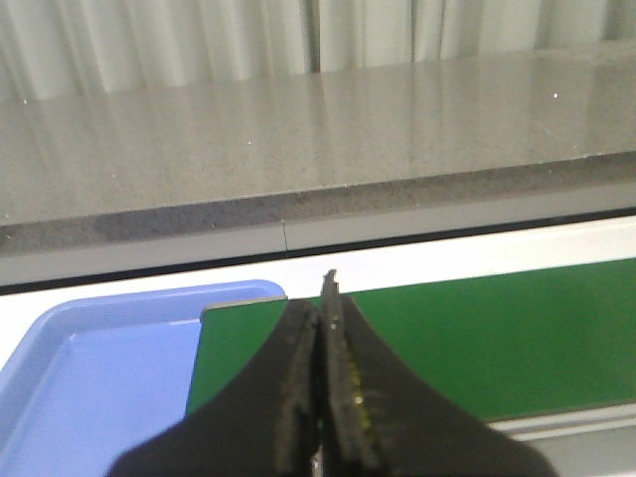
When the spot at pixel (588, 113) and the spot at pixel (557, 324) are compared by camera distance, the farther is the spot at pixel (588, 113).
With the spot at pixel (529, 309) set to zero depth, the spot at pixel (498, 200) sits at 20.8 cm.
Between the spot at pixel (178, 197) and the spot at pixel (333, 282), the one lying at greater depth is the spot at pixel (178, 197).
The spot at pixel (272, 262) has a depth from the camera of 62.8 cm.
